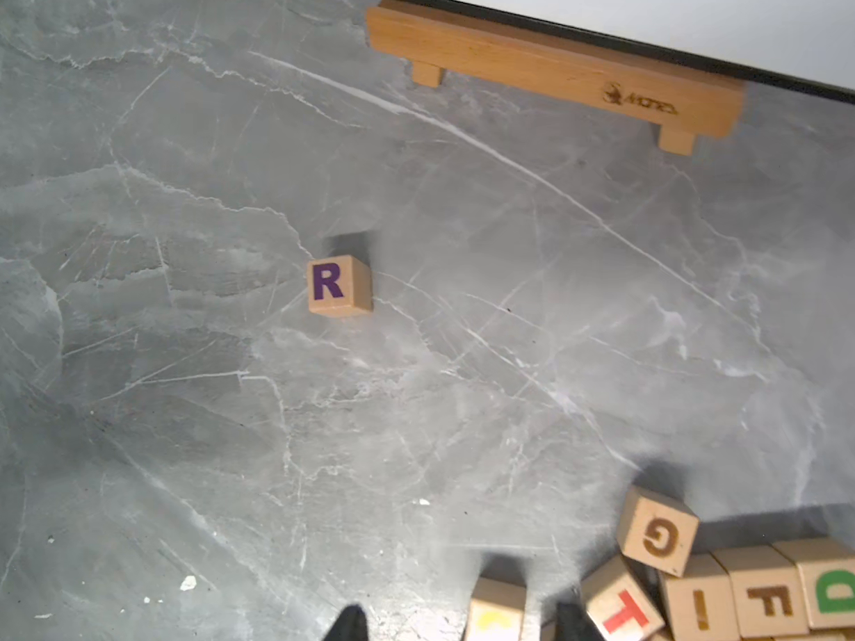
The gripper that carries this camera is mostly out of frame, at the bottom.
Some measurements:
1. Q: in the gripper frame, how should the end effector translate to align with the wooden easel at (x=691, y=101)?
Right by 11.0 centimeters, then up by 9.3 centimeters
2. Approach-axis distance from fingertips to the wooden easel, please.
17.9 centimeters
